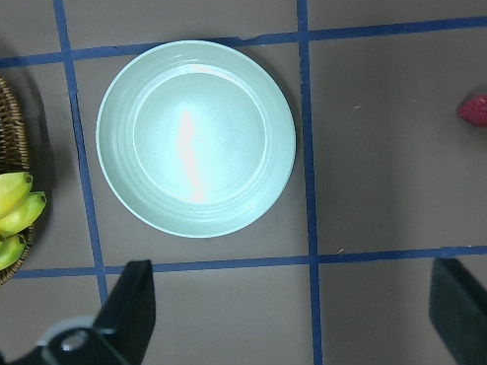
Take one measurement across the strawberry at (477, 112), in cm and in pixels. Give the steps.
Physical size ≈ 2.9 cm
Opposite edges: (472, 124), (486, 96)
Apparent size = √((486 − 472)² + (124 − 96)²) = 31 px
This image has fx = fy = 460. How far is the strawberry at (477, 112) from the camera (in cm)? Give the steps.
Distance = focal length × physical size ÷ apparent size = 460 × 2.9 ÷ 31 = 43.0 cm
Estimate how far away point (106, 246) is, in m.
0.508
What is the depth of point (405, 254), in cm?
49.7
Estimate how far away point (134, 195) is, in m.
0.476
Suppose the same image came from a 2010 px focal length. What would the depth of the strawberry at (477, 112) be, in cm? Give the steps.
Distance = focal length × physical size ÷ apparent size = 2010 × 2.9 ÷ 31 = 188.0 cm
